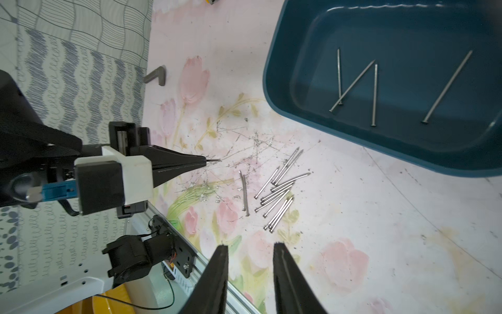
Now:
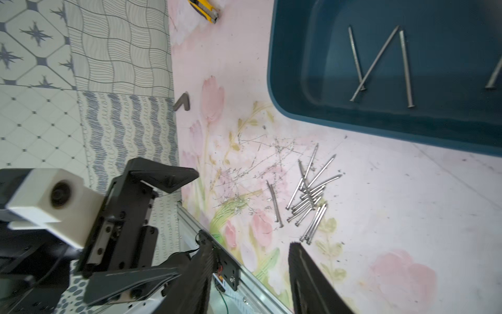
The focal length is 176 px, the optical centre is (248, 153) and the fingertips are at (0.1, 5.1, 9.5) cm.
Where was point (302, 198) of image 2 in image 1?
[273, 190]
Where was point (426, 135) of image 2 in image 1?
[384, 147]
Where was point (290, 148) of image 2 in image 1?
[268, 143]
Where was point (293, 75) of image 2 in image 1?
[284, 77]
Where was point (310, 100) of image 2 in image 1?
[295, 103]
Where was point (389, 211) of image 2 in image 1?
[343, 207]
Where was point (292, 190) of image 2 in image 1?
[264, 182]
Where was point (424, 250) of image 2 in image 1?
[363, 239]
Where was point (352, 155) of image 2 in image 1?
[321, 157]
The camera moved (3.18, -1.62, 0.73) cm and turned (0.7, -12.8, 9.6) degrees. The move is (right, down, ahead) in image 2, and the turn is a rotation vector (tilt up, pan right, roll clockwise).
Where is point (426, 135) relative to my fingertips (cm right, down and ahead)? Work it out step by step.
Match in image 1: (384, 147)
Lens distortion: small
Without the rotation = (384, 147) rotated by (-0.7, 12.8, -9.6) degrees = (457, 116)
Shift in x = 457 − 426 = 31 px
Pixels from centre = 457 − 248 = 209 px
Depth = (focal length × move right − pixels from centre × move ahead) ÷ shift = (176 × 3.18 − 209 × 0.73) ÷ 31 = (559.68 − 152.57) ÷ 31 = 407.11 ÷ 31 = 13.1 cm
Right of the camera = (x − centre x) × depth ÷ focal length = (426 − 248) × 13.1 ÷ 176 = 13.2 cm
Down from the camera = (y − centre y) × depth ÷ focal length = (135 − 153) × 13.1 ÷ 176 = -1.3 cm
From the fingertips = (right, down, depth) − fingertips = (13.2, -1.3, 13.1) − (0.1, 5.1, 9.5) = (13.1, -6.4, 3.6) cm
Between the fingers? no
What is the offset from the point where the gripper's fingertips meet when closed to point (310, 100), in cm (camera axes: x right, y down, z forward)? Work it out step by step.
Match in image 1: (295, 103)
Lens distortion: small
Without the rotation = (295, 103) rotated by (-0.7, 12.8, -9.6) degrees = (330, 90)
Shift in x = 330 − 310 = 20 px
Pixels from centre = 330 − 248 = 82 px
Depth = (focal length × move right − pixels from centre × move ahead) ÷ shift = (176 × 3.18 − 82 × 0.73) ÷ 20 = (559.68 − 59.86) ÷ 20 = 499.82 ÷ 20 = 25.0 cm
Right of the camera ≈ 8.8 cm
Down from the camera ≈ -7.0 cm
From the fingertips = (right, down, depth) − fingertips = (8.8, -7.0, 25.0) − (0.1, 5.1, 9.5) = (8.7, -12.1, 15.5) cm
Between the fingers? no
